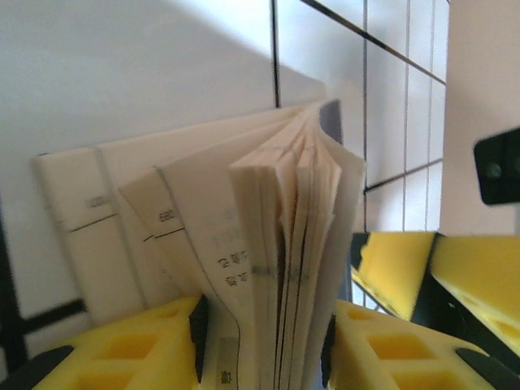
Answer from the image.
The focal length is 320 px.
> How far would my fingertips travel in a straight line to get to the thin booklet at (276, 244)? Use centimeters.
3.1 centimeters away.
